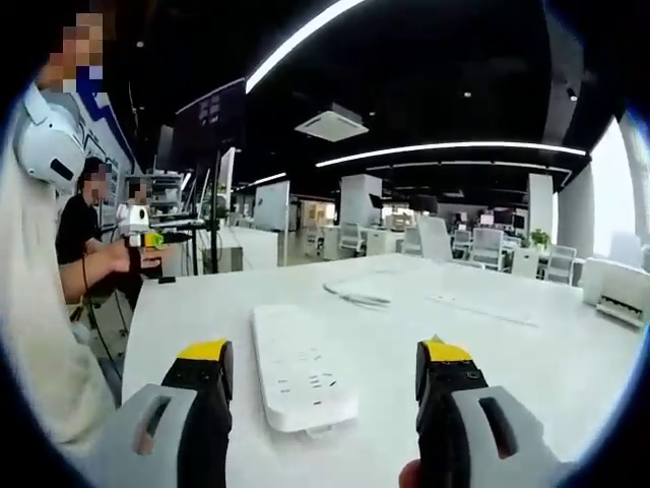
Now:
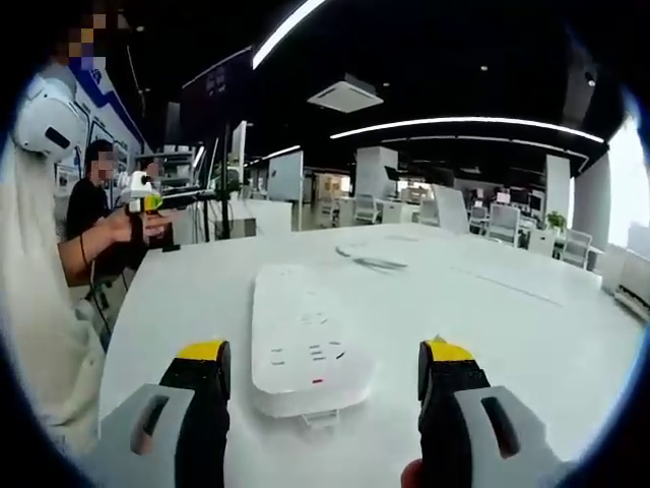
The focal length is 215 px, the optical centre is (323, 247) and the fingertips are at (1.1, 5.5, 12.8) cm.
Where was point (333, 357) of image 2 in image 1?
[327, 385]
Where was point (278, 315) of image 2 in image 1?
[278, 351]
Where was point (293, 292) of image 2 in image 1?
[287, 330]
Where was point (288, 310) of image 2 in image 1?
[286, 347]
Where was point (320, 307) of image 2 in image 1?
[313, 343]
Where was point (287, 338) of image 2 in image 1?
[289, 370]
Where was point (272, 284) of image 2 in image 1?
[268, 323]
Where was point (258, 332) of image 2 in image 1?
[264, 365]
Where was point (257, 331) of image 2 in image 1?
[263, 365]
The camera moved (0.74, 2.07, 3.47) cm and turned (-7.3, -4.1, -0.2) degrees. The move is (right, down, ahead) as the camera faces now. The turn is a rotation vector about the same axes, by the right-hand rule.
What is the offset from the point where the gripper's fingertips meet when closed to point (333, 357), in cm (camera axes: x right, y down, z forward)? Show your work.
Same point in image 1: (327, 385)
Lens distortion: too large to triangulate
Depth ≈ 11.8 cm
Right of the camera ≈ 0.6 cm
Down from the camera ≈ 6.7 cm
Offset = (right, down, depth) - fingertips = (0.6, 6.7, 11.8) - (1.1, 5.5, 12.8) = (-0.5, 1.2, -1.0) cm
Between the fingers? maybe
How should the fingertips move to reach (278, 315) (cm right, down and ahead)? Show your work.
Same point in image 1: (278, 351)
Lens distortion: too large to triangulate
Depth ≈ 16.2 cm
Right of the camera ≈ -3.6 cm
Down from the camera ≈ 5.4 cm
Offset = (right, down, depth) - fingertips = (-3.6, 5.4, 16.2) - (1.1, 5.5, 12.8) = (-4.7, -0.1, 3.4) cm
Between the fingers? no
